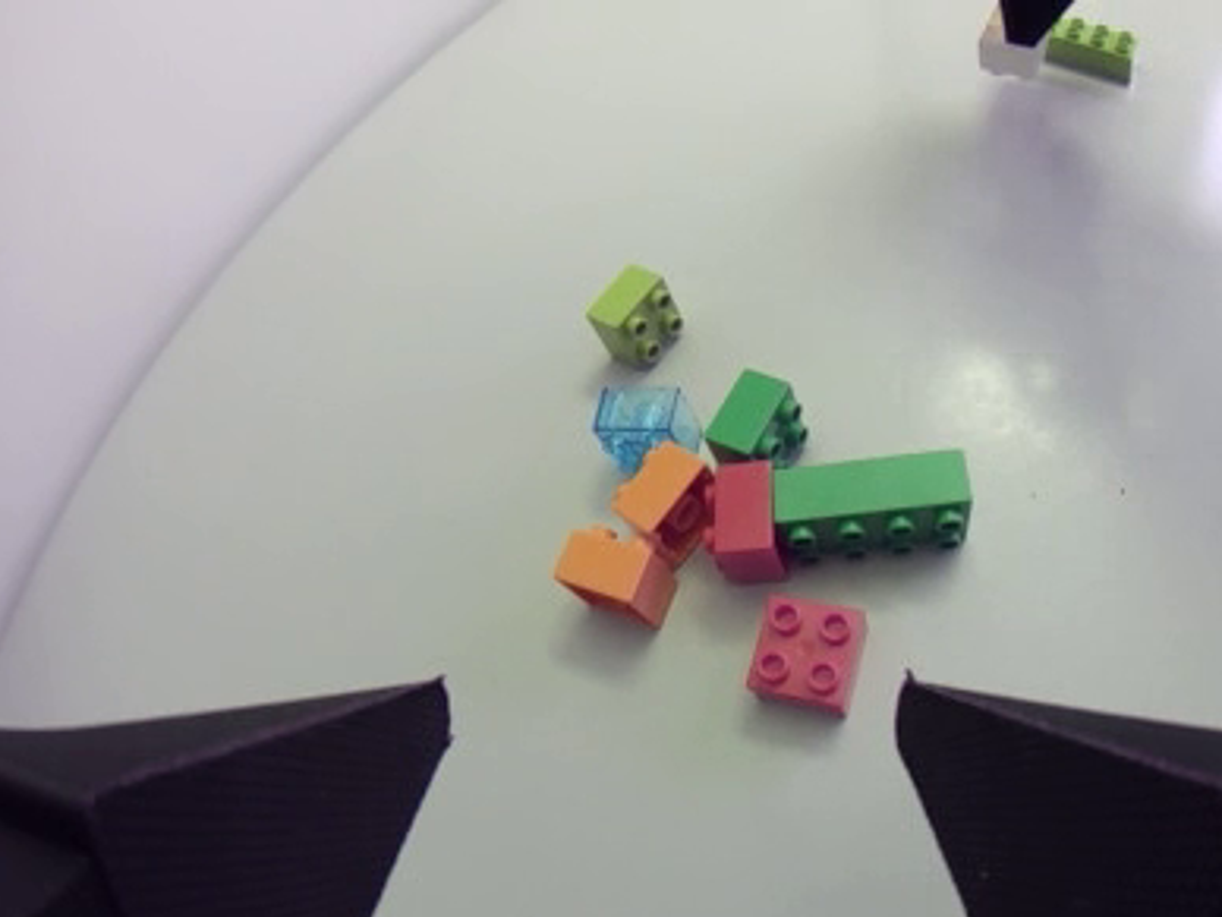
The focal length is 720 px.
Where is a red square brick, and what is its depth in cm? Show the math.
Location: (814, 657)
Edge pixels: (794, 704), (817, 603)
Size in pixels = sqrt((817 - 794)**2 + (704 - 603)**2) = 104 px
Actual size ~ 3.2 cm
Distance = focal length * actual size / size in pixels = 720 * 3.2 / 104 = 22.2 cm
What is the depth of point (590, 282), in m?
0.343
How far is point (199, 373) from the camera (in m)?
0.451
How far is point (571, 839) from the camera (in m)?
0.230
